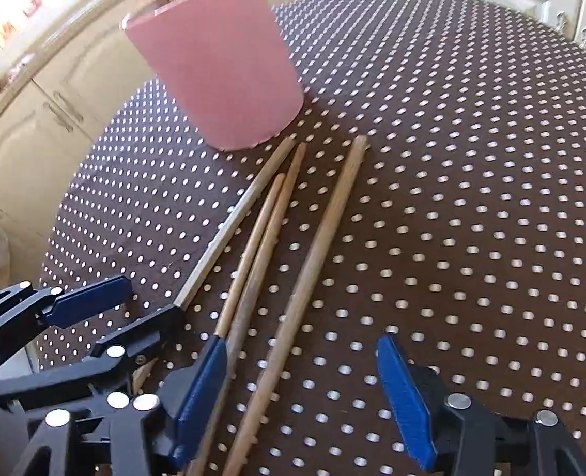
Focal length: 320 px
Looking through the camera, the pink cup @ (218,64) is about 173 mm away.
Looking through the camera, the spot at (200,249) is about 197 mm away.
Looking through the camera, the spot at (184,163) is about 248 mm away.
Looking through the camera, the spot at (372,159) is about 189 mm away.
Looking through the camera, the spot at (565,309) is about 111 mm away.
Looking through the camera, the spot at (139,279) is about 203 mm away.
